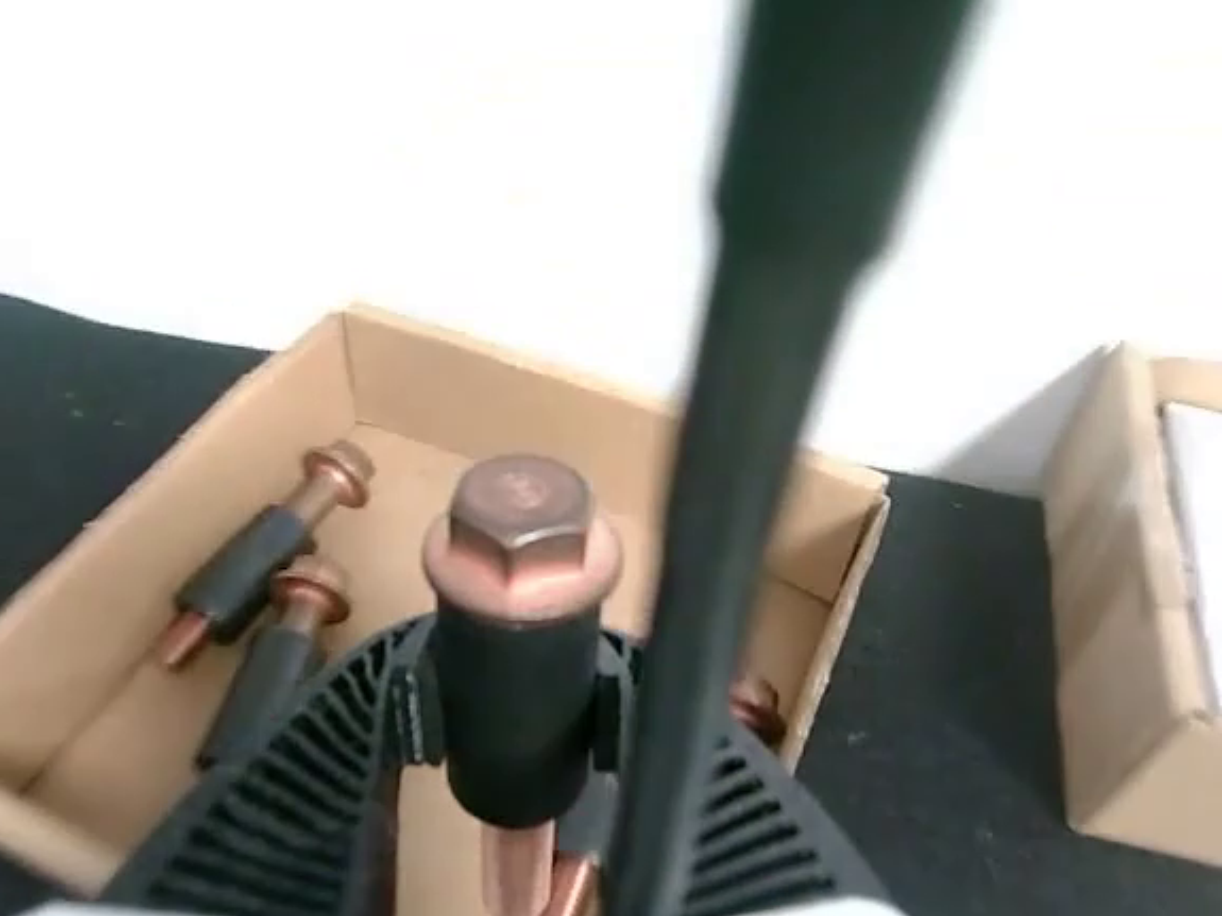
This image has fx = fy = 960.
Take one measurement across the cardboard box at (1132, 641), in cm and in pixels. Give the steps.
True span ~ 12.4 cm
Edges: (1132, 349), (1132, 842)
Apparent span = 842 - 349 = 493 px
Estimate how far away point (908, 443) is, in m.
0.295
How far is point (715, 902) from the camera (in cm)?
8.2
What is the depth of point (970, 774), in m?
0.226
